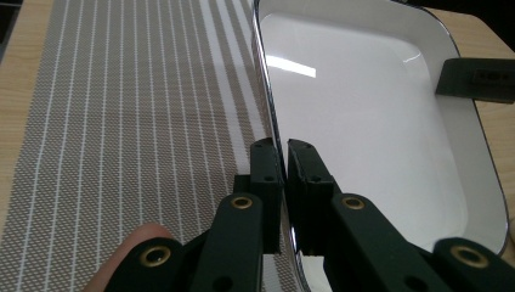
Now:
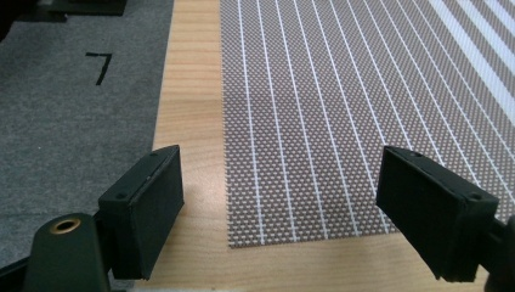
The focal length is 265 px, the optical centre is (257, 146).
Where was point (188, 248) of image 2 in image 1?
out of view
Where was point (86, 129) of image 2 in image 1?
out of view
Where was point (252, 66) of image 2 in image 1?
out of view
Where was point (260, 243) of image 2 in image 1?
out of view
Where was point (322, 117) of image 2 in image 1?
out of view
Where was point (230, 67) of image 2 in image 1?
out of view
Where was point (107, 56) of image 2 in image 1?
out of view
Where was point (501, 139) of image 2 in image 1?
out of view
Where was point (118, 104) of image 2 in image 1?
out of view
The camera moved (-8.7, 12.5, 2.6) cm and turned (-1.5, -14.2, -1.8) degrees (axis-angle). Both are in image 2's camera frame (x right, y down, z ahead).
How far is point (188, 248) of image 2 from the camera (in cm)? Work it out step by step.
Match in image 1: out of view, so can't triangulate
Depth ≈ 9.8 cm
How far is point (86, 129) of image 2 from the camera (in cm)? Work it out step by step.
Match in image 1: out of view, so can't triangulate
Depth ≈ 83.8 cm
